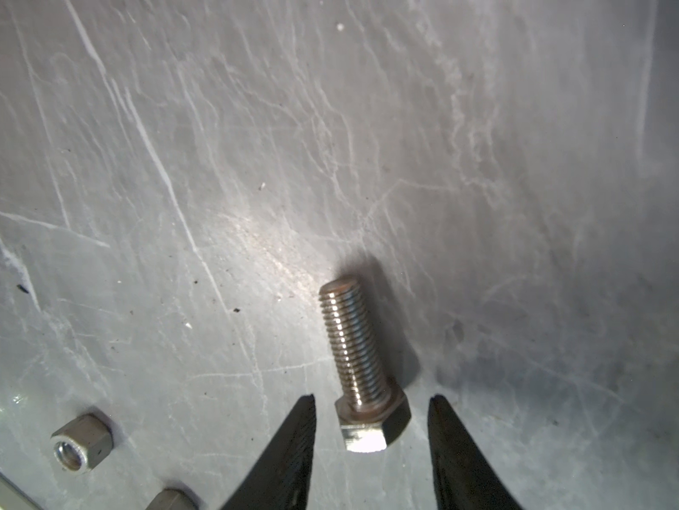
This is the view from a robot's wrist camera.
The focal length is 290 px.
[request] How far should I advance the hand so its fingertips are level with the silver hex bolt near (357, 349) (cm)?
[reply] 0.7 centimetres
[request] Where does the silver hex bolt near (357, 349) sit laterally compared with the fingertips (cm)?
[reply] 0.4 centimetres to the left
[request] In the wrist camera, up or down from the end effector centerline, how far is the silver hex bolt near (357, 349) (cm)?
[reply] 1.9 centimetres up
